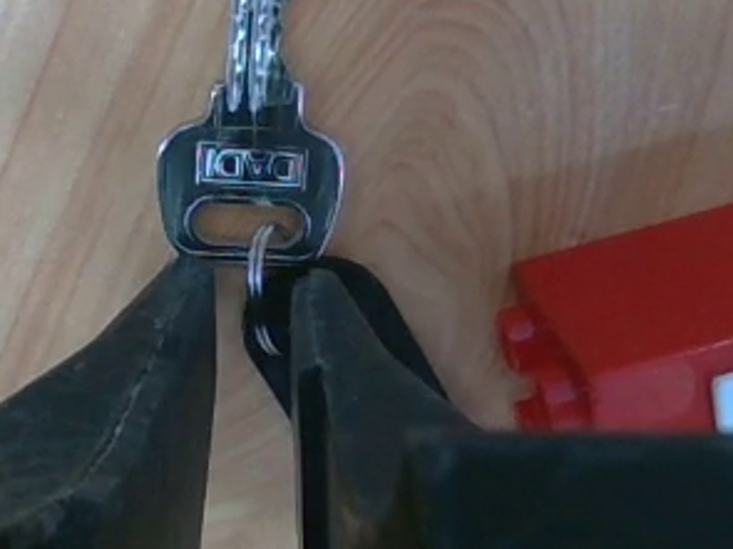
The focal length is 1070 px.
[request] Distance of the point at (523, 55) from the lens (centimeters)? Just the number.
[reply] 15
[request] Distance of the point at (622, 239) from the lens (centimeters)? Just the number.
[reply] 16
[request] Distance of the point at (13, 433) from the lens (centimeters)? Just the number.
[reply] 9
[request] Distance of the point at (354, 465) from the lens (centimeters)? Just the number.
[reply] 8
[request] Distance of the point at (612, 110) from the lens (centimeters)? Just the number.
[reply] 15
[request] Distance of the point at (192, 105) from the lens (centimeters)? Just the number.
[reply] 14
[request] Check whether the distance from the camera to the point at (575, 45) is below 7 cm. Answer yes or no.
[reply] No.
